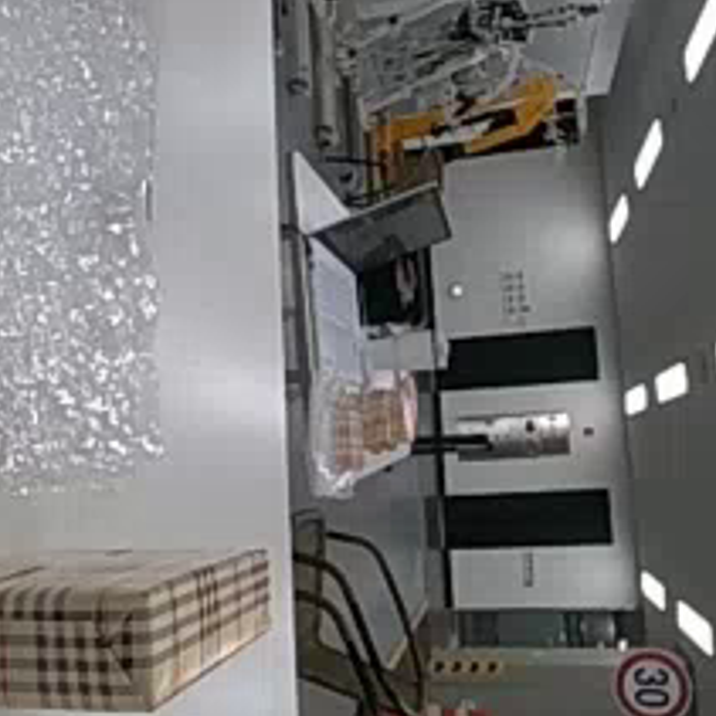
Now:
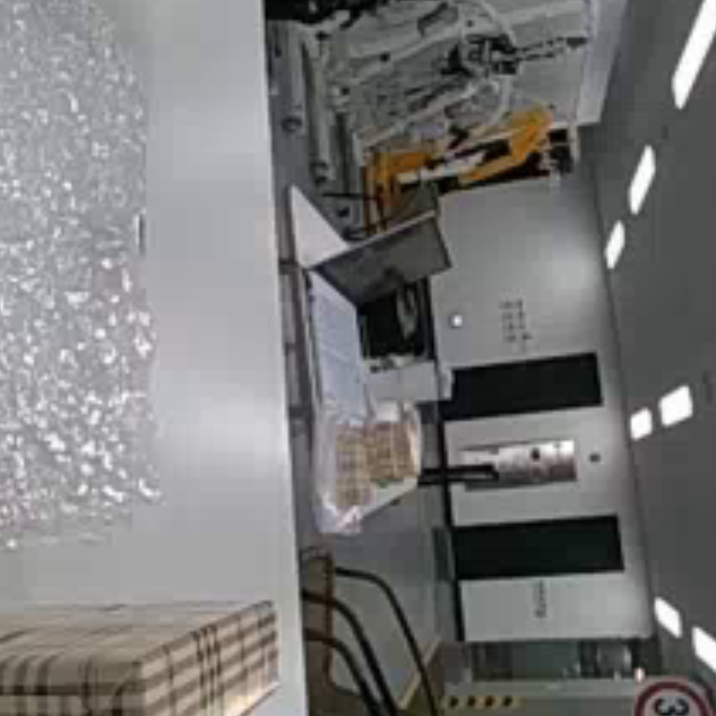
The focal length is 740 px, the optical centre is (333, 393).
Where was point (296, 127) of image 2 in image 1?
[302, 88]
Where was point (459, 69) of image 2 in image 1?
[468, 35]
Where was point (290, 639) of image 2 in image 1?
[281, 591]
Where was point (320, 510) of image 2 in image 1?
[314, 473]
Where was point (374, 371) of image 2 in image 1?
[372, 339]
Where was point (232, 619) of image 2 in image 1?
[229, 562]
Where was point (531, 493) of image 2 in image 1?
[523, 465]
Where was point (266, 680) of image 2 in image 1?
[258, 621]
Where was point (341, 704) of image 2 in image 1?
[328, 663]
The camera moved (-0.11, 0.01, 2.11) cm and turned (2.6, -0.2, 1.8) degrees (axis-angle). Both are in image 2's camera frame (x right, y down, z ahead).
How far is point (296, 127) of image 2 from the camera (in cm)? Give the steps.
Same point in image 1: (302, 88)
Lens distortion: small
With the camera's turn undone = (302, 88) rotated by (-2.6, 0.2, -1.8) degrees = (296, 128)
Parallax in y = 128 - 127 = 1 px, too small to triangulate
Depth by eye ~ 407.3 cm
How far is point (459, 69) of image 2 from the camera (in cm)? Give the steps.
Same point in image 1: (468, 35)
Lens distortion: small
With the camera's turn undone = (468, 35) rotated by (-2.6, 0.2, -1.8) degrees = (457, 71)
Parallax in x = 457 - 459 = -2 px, too small to triangulate
Depth by eye ~ 408.3 cm
